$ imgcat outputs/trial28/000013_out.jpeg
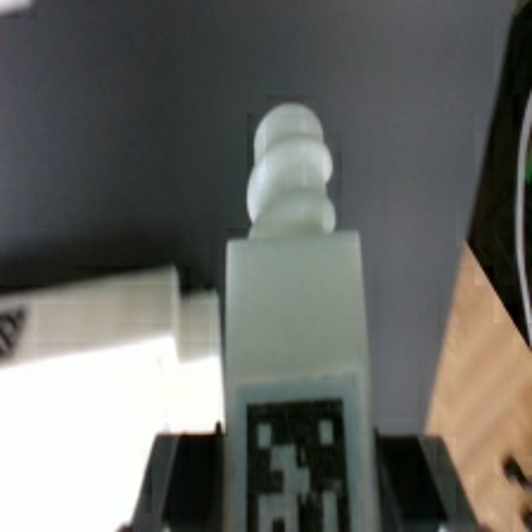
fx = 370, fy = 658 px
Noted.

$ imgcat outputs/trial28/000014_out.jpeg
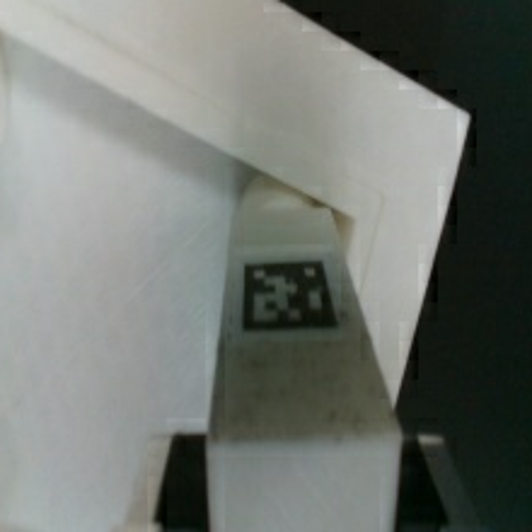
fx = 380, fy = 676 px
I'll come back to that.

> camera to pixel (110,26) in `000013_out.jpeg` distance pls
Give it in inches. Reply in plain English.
About 6.1 in from the camera.
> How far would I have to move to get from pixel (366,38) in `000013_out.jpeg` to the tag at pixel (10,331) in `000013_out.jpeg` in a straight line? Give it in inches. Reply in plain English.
Straight line: 7.2 in.
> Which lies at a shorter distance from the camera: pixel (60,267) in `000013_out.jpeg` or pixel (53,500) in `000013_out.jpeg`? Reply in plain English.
Pixel (60,267) in `000013_out.jpeg` is the nearer one.
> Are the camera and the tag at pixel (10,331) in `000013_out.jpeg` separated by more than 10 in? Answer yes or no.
No.
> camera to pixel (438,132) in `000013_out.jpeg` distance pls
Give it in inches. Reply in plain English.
I'd estimate 8.0 in.
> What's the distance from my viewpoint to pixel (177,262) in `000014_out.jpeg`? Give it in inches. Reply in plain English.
Depth: 5.7 in.
